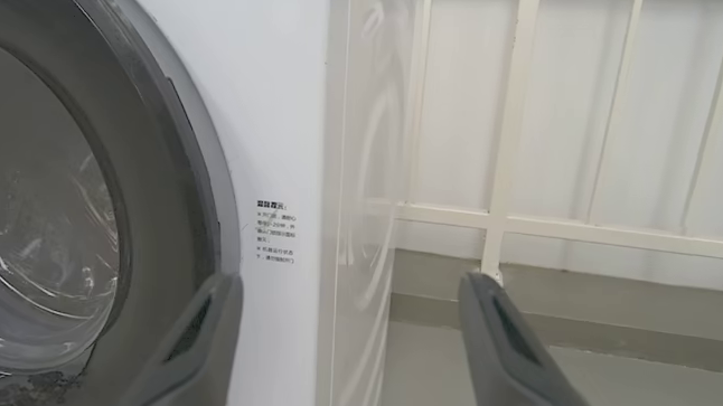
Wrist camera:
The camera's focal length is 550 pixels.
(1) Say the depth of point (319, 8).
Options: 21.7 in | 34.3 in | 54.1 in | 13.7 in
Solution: 13.7 in
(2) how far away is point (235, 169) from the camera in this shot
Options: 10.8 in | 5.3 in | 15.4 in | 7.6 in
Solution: 15.4 in
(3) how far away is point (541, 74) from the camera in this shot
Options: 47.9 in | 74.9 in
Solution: 47.9 in
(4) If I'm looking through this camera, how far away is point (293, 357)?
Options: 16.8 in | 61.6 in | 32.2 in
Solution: 16.8 in
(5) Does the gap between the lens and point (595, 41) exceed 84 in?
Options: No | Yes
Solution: No
